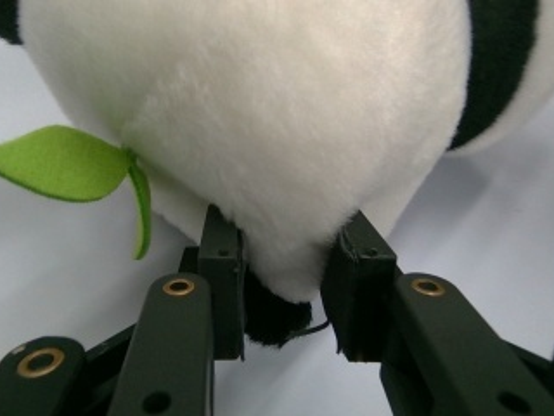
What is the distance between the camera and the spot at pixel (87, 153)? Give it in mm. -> about 82 millimeters
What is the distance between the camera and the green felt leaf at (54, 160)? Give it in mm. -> about 74 millimeters
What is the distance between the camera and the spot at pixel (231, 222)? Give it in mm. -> about 89 millimeters
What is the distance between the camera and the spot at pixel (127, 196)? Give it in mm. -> about 145 millimeters
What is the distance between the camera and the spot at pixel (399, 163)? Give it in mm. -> about 96 millimeters
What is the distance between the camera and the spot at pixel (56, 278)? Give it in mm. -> about 119 millimeters
